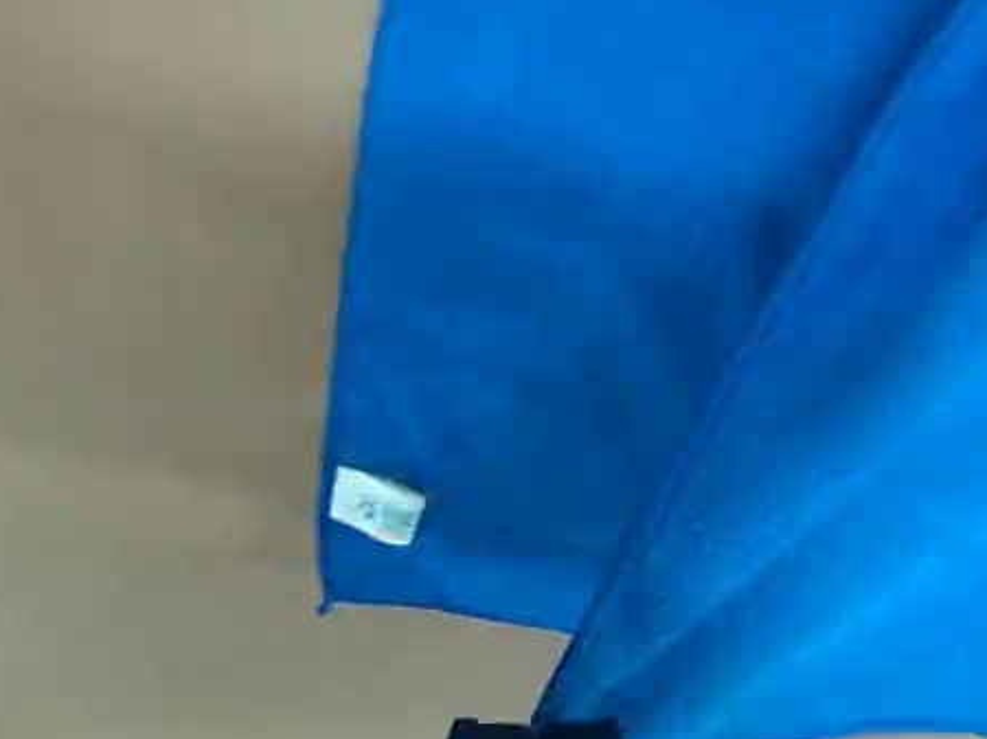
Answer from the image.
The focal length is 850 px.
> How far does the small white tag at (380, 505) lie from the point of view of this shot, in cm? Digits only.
32
